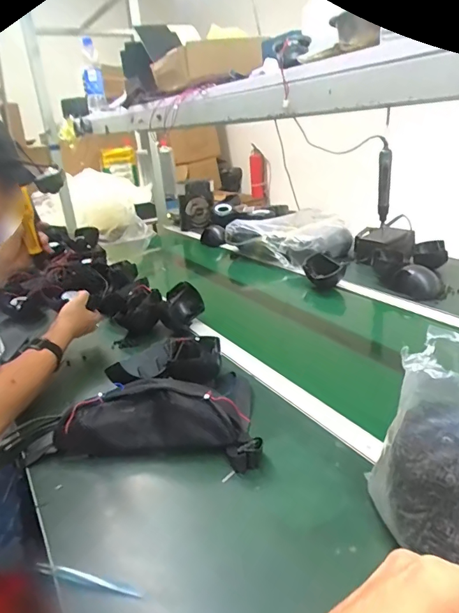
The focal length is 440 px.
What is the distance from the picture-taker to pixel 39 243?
3.349 feet

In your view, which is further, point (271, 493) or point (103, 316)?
point (103, 316)

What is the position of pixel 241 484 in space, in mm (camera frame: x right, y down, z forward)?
(16, 232, 576)

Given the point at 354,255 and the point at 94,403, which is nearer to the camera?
the point at 94,403

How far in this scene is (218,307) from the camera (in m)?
1.913

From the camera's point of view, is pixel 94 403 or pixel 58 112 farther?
pixel 58 112

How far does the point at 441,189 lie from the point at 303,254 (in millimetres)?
585

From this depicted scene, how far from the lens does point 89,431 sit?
655mm

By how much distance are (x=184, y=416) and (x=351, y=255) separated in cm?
103.2

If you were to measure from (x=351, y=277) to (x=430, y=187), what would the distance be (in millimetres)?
453

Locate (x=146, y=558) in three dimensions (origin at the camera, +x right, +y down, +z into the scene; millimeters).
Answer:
(-91, 276, 486)

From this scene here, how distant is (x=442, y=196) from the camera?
5.051 ft

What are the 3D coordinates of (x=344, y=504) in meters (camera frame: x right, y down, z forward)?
(0.138, 0.237, 0.531)

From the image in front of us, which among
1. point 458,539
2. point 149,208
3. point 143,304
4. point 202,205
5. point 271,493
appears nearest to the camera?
point 458,539

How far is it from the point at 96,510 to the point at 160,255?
177.8 cm

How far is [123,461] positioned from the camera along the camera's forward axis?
2.064 ft

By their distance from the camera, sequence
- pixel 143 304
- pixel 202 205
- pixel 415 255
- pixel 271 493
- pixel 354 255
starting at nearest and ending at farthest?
pixel 271 493 → pixel 143 304 → pixel 415 255 → pixel 354 255 → pixel 202 205

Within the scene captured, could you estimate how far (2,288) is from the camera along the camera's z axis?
1.144 m

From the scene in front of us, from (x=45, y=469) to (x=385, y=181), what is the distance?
1114mm

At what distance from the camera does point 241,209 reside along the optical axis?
2.011m

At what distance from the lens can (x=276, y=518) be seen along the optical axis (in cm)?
52.0

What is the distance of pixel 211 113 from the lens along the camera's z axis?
30.45 inches

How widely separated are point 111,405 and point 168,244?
1639 mm
